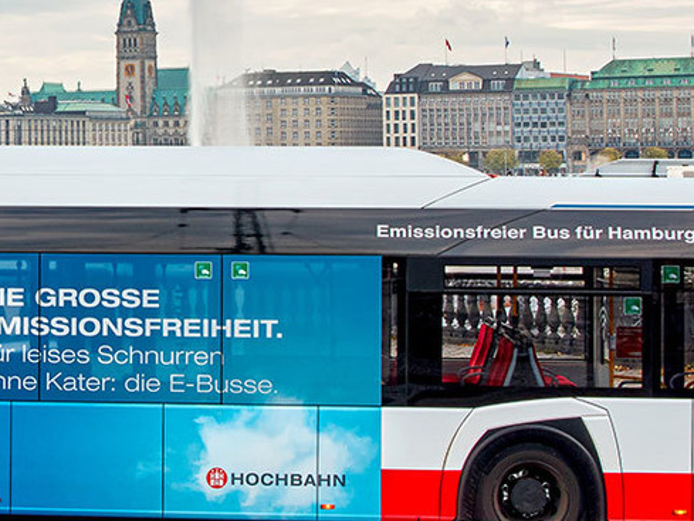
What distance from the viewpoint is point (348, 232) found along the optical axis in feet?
33.8

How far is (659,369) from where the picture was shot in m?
10.3

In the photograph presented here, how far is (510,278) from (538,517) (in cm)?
163

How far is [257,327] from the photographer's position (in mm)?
10200

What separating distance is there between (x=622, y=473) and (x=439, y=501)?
121cm

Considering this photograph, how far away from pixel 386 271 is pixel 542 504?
6.14 feet

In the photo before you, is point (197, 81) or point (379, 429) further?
point (197, 81)

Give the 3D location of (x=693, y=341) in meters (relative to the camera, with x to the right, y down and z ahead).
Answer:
(2.26, 0.53, 10.31)

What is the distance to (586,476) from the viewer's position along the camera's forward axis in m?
10.4

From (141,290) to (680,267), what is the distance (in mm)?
3566

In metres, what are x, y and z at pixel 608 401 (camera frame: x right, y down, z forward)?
(1.71, 0.92, 10.29)

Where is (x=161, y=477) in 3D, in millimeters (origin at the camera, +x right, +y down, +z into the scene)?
(-1239, 1449, 10200)

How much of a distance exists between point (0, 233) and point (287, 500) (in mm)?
2633

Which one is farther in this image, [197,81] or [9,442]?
[197,81]

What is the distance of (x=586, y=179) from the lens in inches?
425

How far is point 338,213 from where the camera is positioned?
10.3 meters

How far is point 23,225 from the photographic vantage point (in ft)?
33.6

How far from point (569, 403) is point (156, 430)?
8.97 feet

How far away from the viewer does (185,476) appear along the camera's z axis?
1020cm

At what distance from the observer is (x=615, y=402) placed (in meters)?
10.3
